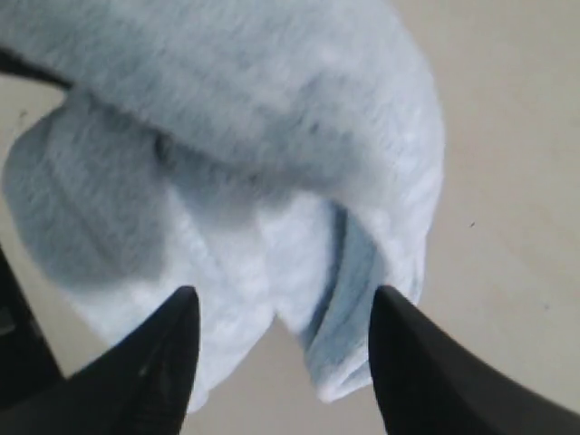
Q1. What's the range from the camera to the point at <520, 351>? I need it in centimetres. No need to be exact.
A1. approximately 32 cm

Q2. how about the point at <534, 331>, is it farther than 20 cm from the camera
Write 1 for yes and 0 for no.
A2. 1

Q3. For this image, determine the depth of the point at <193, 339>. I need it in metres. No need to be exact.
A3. approximately 0.11 m

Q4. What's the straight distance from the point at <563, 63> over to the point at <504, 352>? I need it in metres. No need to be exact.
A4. approximately 0.24 m

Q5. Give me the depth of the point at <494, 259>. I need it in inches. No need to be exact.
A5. approximately 13 in

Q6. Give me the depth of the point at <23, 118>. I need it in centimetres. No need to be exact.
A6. approximately 47 cm

